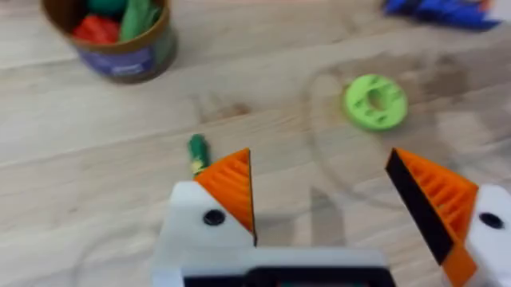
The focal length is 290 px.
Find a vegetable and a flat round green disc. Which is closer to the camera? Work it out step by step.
Vegetable: at (196, 153), depth ~ 36.4 cm
Flat round green disc: at (375, 101), depth ~ 44.4 cm
Depths: 36.4 < 44.4
Closer to the camera: vegetable
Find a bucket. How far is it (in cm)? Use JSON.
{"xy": [120, 61], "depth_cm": 34.4}
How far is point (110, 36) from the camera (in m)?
0.359
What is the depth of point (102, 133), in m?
0.379
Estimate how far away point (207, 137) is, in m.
0.396
